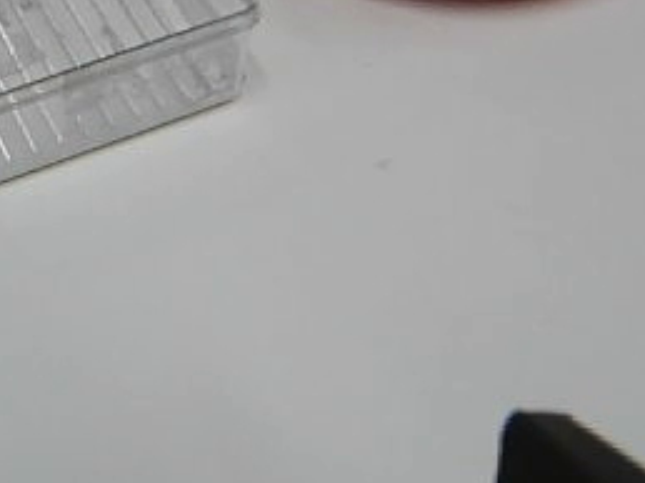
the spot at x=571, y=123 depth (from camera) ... 19.6 inches
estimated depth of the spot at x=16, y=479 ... 15.2 inches
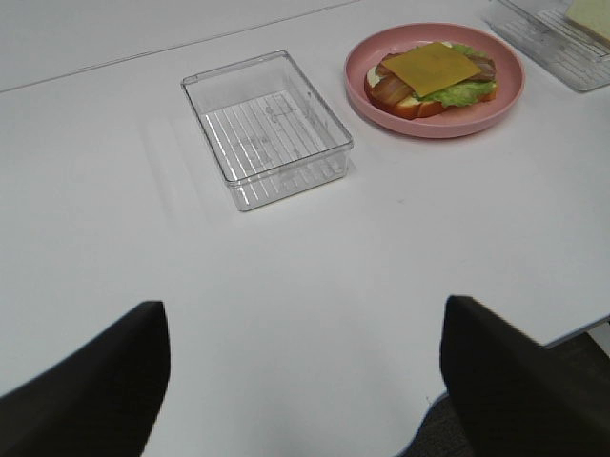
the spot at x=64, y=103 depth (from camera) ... 23.9 inches
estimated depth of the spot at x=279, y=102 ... 23.1 inches
